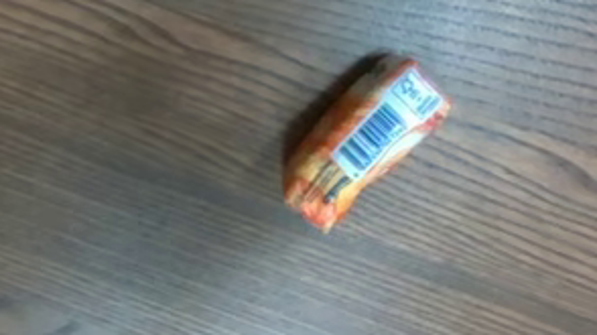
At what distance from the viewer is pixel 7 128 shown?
30.5 cm

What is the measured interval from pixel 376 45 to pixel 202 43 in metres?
0.08

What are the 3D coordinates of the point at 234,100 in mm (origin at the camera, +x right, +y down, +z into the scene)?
(-30, -31, 304)

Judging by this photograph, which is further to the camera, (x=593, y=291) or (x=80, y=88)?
(x=593, y=291)

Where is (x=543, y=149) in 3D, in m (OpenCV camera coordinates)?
(0.111, -0.009, 0.312)

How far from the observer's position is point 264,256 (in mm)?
321

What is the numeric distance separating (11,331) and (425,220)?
21.5 centimetres

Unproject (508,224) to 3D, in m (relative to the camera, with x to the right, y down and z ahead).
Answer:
(0.098, 0.026, 0.320)

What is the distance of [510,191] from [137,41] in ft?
0.61

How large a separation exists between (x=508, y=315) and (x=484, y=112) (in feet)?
0.33

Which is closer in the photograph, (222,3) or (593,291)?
(222,3)

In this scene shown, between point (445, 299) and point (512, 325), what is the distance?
0.04 m

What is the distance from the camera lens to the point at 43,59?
0.30m

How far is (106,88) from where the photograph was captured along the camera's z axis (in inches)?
11.86

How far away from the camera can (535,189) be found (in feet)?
1.04

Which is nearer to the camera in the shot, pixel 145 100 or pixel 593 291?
pixel 145 100

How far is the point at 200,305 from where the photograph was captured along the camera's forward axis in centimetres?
32.6

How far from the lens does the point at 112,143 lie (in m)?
0.31

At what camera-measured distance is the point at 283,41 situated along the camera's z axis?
0.30 meters

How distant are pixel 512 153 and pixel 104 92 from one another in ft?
0.63

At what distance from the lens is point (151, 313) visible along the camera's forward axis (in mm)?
327
